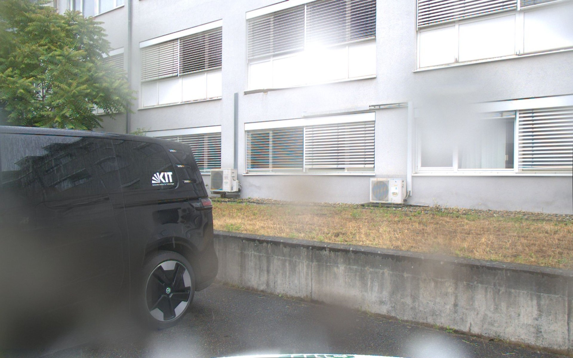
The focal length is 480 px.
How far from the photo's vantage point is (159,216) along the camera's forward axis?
4755mm

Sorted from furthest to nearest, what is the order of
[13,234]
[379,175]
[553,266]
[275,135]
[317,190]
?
[275,135]
[317,190]
[379,175]
[553,266]
[13,234]

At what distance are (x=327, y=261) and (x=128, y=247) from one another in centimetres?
227

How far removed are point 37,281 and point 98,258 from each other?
51 centimetres

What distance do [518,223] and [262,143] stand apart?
25.7ft

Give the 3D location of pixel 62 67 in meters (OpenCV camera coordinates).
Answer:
(-6.75, -3.06, 14.20)

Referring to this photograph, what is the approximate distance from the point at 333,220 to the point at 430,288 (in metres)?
3.74

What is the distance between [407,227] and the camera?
24.2ft

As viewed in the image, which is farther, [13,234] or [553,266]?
[553,266]

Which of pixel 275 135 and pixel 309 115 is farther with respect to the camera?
pixel 275 135

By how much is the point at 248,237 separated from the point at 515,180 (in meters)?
5.90

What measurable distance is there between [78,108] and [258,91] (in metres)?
4.96

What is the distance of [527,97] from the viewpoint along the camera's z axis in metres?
9.33

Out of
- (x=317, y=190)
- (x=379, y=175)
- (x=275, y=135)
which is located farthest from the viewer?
(x=275, y=135)

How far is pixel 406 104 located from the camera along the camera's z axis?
1080 cm

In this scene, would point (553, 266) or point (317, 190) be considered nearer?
point (553, 266)

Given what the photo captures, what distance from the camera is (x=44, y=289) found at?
12.6 feet

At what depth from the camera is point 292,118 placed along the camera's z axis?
12945 millimetres

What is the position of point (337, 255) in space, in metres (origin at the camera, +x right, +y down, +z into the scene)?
(0.53, 0.87, 5.50)

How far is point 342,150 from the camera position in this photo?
12.0 metres

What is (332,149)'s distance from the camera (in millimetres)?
12214

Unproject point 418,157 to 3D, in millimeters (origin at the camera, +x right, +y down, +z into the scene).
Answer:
(2841, -386, 10784)

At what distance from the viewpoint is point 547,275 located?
4197mm
